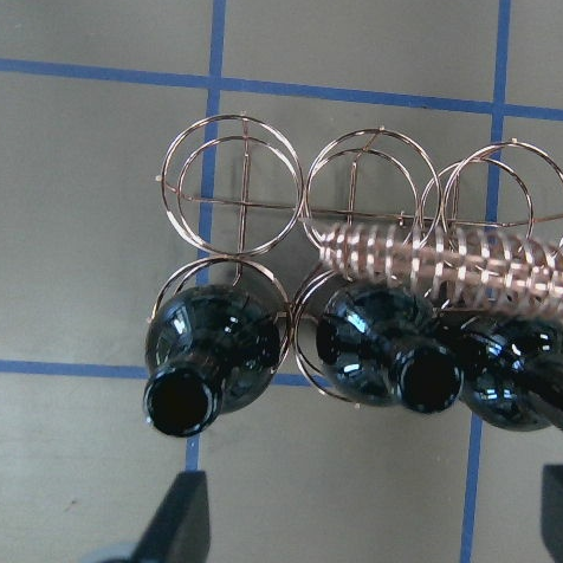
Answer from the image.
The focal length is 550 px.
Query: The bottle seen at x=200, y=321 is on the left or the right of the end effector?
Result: left
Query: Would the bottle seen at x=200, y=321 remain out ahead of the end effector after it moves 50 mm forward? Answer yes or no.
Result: yes
